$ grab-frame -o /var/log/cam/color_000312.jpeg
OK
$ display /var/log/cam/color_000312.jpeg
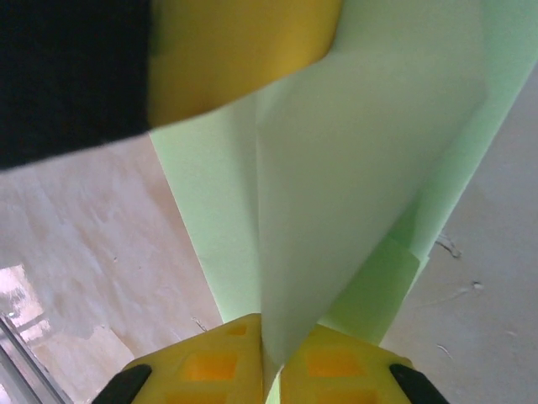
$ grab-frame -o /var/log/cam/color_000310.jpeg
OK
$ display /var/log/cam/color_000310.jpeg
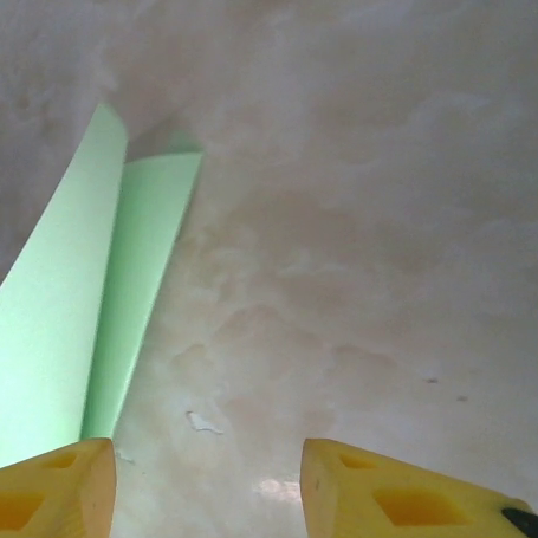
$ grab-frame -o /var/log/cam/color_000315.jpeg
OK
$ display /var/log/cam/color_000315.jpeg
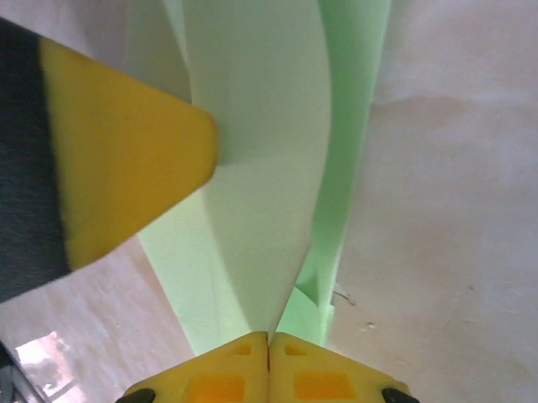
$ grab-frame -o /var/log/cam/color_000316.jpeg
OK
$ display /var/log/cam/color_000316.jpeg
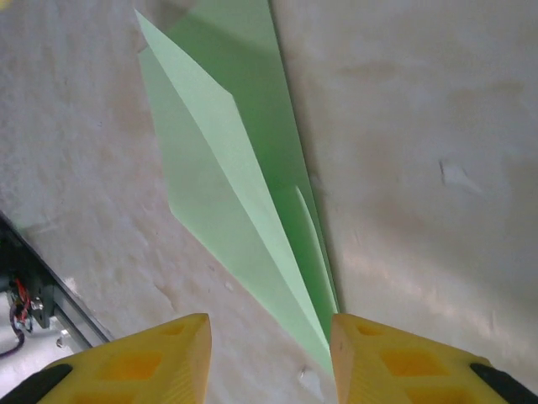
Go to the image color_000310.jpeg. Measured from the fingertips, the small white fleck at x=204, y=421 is 88 mm away.
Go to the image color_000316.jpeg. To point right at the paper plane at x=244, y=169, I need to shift 12 mm left and 19 mm up.
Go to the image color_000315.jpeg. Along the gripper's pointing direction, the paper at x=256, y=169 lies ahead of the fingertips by 29 mm.
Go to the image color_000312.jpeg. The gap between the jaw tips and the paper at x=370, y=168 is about 52 mm.
